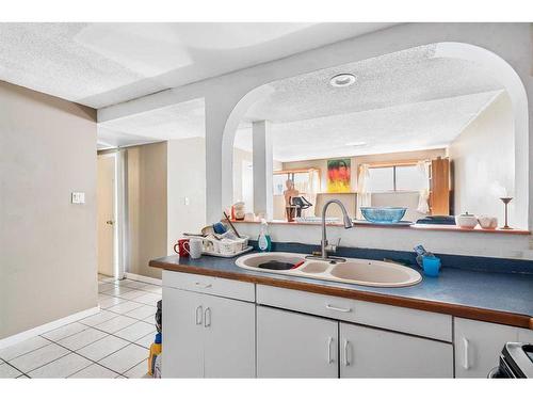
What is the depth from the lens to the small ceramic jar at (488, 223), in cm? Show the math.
Edge pixels: (478, 222), (498, 222)
Actual span parallel to the image plane ≈ 10.7 cm
Span in the image = 498 - 478 = 20 px
Focal length ≈ 260 px
Depth = focal length * actual span / span in the image = 260 * 10.7 / 20 = 139.1 cm
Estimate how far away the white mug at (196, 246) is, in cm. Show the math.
Edge pixels: (195, 237), (195, 258)
Actual span parallel to the image plane ≈ 14.5 cm
Span in the image = 258 - 237 = 21 px
Depth = focal length * actual span / span in the image = 260 * 14.5 / 21 = 179.5 cm
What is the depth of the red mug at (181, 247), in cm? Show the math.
Edge pixels: (181, 238), (181, 257)
Actual span parallel to the image plane ≈ 13.0 cm
Span in the image = 257 - 238 = 19 px
Depth = focal length * actual span / span in the image = 260 * 13.0 / 19 = 177.9 cm
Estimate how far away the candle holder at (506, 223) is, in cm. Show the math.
Edge pixels: (506, 196), (506, 229)
Actual span parallel to the image plane ≈ 18.0 cm
Span in the image = 229 - 196 = 33 px
Depth = focal length * actual span / span in the image = 260 * 18.0 / 33 = 141.8 cm
